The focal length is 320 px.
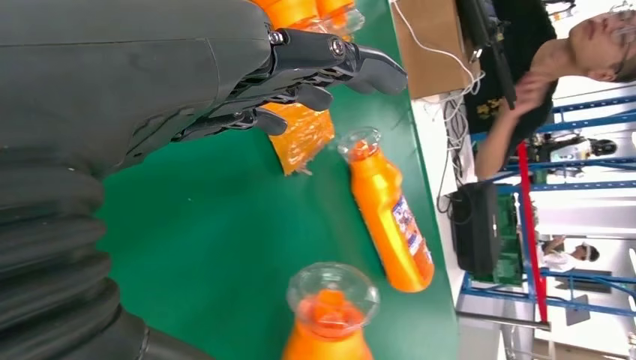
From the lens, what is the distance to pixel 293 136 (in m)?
0.409

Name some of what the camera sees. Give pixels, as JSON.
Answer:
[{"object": "clear-capped bottle", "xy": [330, 314]}, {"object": "full-length bottle", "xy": [391, 217]}]

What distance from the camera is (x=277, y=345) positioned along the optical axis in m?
0.368

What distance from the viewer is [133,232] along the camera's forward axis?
259 mm

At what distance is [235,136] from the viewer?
0.347 metres
